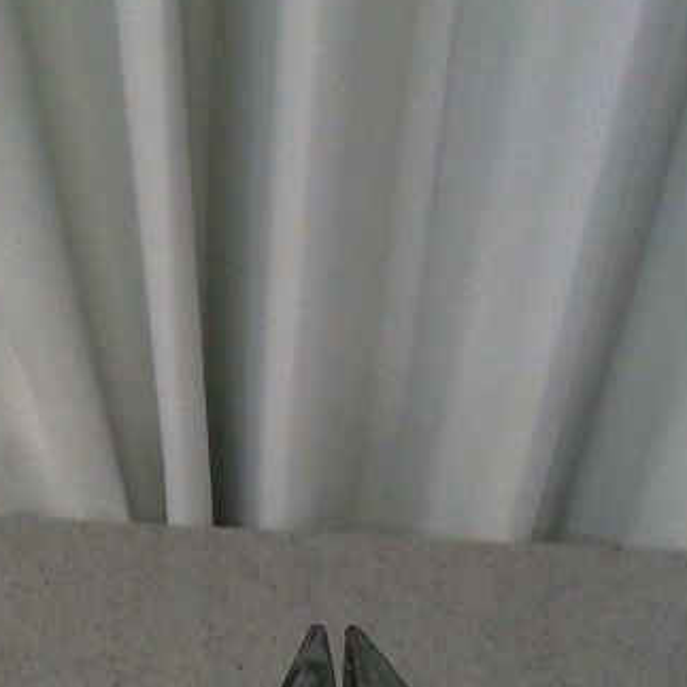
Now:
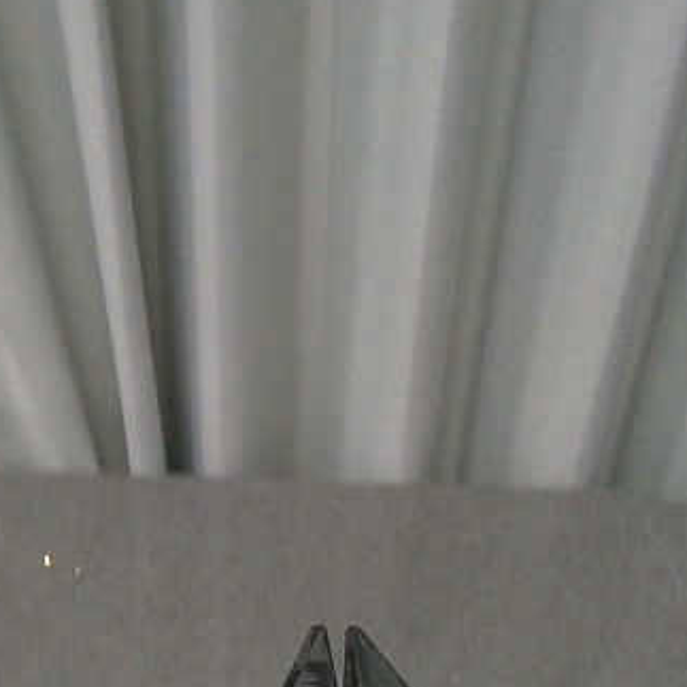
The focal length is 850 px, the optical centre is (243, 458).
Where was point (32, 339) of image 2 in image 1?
[52, 360]
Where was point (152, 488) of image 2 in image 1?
[196, 539]
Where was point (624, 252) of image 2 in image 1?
out of view
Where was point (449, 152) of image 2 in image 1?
[623, 132]
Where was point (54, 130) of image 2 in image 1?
[89, 86]
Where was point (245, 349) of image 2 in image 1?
[324, 379]
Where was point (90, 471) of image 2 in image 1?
[118, 518]
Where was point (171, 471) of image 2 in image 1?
[219, 524]
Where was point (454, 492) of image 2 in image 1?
[572, 560]
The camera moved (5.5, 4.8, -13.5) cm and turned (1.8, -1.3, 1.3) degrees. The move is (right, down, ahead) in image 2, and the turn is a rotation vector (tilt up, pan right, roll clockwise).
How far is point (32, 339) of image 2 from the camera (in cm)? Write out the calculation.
In image 1: (52, 360)
Lens distortion: small
Without the rotation = (52, 360) rotated by (-1.8, 1.3, -1.3) degrees = (71, 391)
Shift in y = 391 - 339 = 52 px
Pixels from centre = 391 - 458 = -67 px
Depth = (focal length * move down - pixels from centre * move ahead) / shift = (850 * 4.8 - (-67) * (-13.5)) / 52 = (4080 - 904.5) / 52 = 3175.5 / 52 = 61.1 cm
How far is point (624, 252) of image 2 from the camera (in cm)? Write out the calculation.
In image 1: out of view, so can't triangulate
Depth ≈ 55.3 cm
